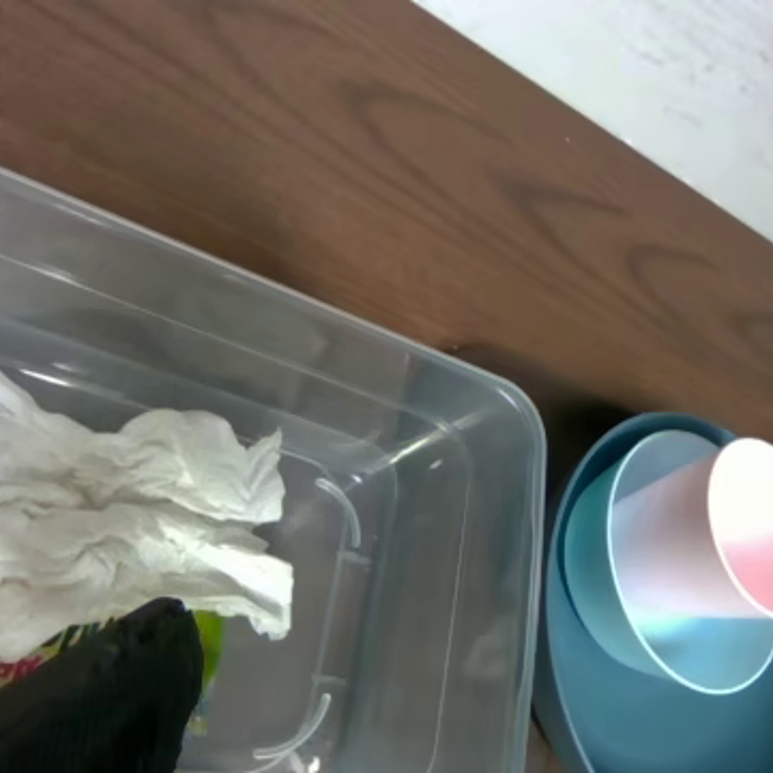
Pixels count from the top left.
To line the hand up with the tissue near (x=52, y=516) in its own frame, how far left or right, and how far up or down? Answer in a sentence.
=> You'd move 12.8 centimeters to the left and 5.1 centimeters down.
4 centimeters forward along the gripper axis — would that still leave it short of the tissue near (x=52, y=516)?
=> yes
